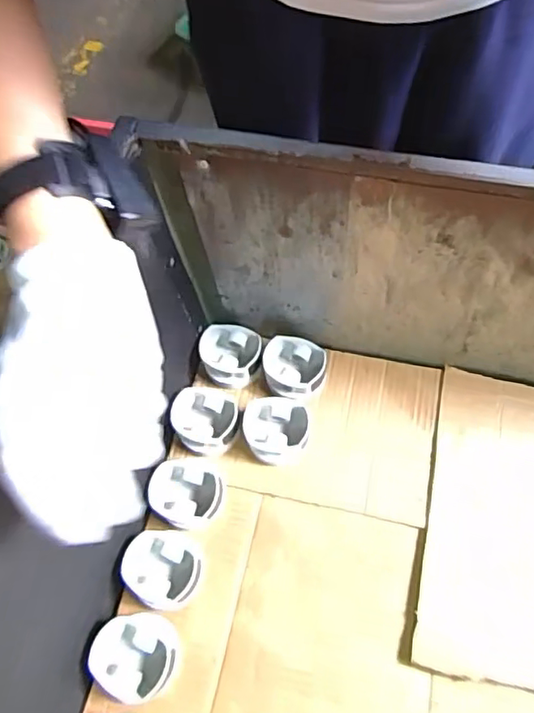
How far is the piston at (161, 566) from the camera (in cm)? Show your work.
Opposite edges: (119, 569), (202, 569)
Physical span ~ 8.8 cm
Apparent span = 202 - 119 = 83 px
Focal length ~ 560 px
Distance from the camera = focal length * physical span / apparent span = 560 * 8.8 / 83 = 59.4 cm
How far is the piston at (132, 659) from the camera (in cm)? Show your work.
Opposite edges: (86, 659), (178, 659)
Physical span ~ 9.2 cm
Apparent span = 178 - 86 = 92 px
Distance from the camera = focal length * physical span / apparent span = 560 * 9.2 / 92 = 56.0 cm
